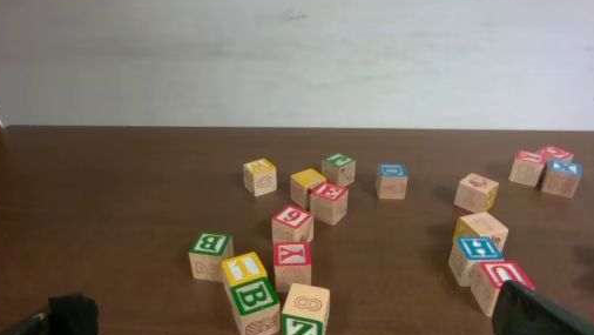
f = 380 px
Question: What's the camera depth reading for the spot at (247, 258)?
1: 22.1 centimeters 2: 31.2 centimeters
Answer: 2

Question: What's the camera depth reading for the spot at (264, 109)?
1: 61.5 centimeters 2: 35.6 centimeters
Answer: 1

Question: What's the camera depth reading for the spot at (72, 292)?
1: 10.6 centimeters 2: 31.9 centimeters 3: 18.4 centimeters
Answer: 2

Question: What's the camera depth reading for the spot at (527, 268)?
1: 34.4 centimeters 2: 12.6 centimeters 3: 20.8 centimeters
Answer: 1

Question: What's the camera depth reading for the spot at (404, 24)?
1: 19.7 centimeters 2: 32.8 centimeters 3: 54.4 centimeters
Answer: 3

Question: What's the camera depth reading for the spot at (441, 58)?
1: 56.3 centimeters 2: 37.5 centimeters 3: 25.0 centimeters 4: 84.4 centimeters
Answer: 1

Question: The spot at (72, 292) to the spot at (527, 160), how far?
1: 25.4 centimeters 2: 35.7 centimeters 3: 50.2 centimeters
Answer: 3

